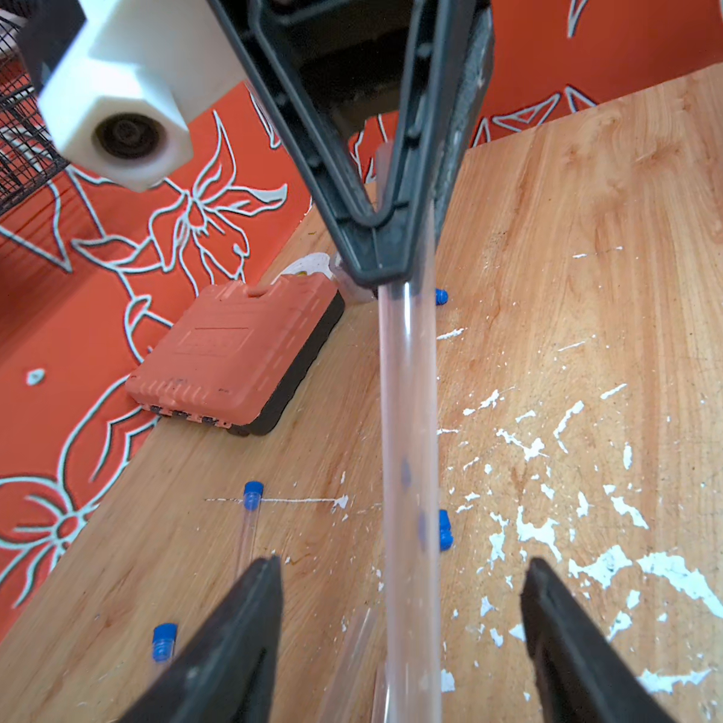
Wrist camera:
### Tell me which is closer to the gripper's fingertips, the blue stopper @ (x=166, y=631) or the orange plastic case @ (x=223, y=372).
the blue stopper

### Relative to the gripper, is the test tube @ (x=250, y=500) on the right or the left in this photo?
left

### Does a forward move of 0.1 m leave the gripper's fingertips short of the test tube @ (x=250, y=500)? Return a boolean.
true

